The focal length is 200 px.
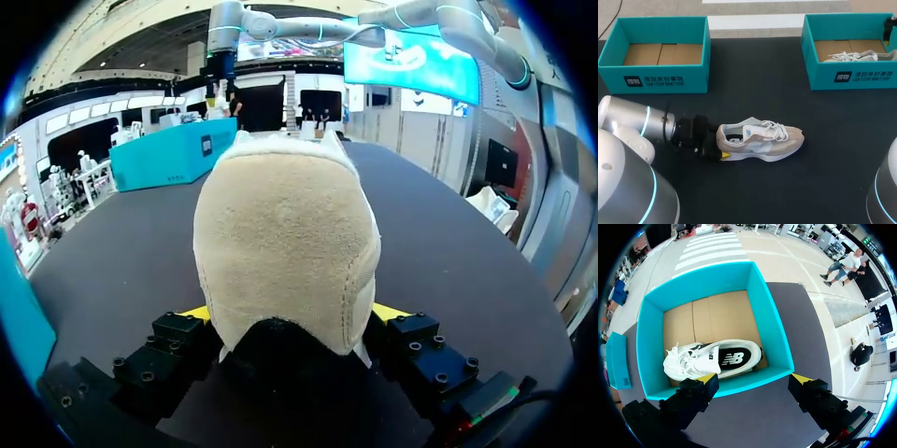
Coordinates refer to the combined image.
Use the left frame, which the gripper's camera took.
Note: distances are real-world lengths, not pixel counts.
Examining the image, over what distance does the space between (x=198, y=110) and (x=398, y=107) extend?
6.773m

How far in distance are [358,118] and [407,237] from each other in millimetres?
7127

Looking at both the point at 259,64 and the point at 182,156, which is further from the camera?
the point at 259,64

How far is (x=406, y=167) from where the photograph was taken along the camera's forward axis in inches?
20.51

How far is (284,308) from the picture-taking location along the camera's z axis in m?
0.064

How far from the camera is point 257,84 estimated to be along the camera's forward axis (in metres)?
5.621

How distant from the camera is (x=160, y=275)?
163mm

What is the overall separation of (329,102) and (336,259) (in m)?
7.504

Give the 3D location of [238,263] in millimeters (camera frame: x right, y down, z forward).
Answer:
(-19, 12, 63)

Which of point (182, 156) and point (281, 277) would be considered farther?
point (182, 156)

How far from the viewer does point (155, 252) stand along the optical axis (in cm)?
19.4

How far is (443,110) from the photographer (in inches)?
92.40

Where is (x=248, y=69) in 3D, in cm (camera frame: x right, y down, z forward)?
(-169.9, -564.3, 516.5)

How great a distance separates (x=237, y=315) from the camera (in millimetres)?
66

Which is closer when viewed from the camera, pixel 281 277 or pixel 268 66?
pixel 281 277

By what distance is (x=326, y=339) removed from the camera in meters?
0.064

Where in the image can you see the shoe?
(285, 253)

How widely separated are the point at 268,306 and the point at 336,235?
0.109ft
